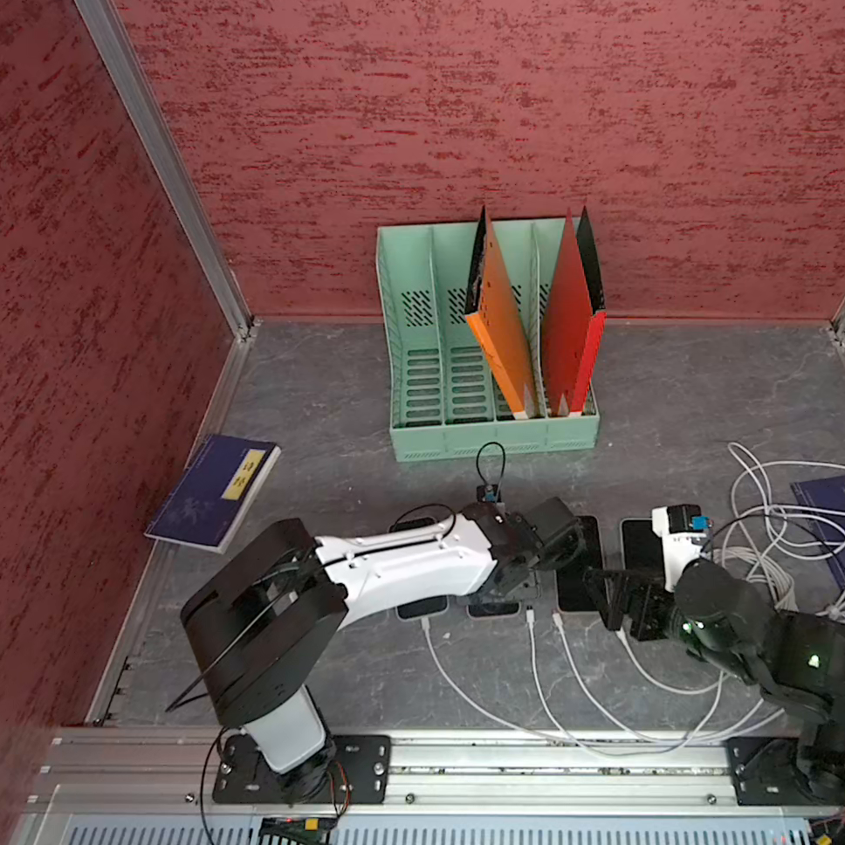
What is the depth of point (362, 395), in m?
1.118
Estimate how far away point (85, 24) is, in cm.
81.8
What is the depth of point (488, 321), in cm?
85.0
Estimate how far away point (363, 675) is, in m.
0.825
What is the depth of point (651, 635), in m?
0.673
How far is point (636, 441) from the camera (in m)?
1.063
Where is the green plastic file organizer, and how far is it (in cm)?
(445, 400), 111.3 cm
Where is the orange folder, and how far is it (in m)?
(491, 313), 0.858 m
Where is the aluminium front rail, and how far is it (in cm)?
(654, 770), 76.8 cm
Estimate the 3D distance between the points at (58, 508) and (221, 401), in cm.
41.0
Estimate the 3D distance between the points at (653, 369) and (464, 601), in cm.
58.0
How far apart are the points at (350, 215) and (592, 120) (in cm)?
43.5
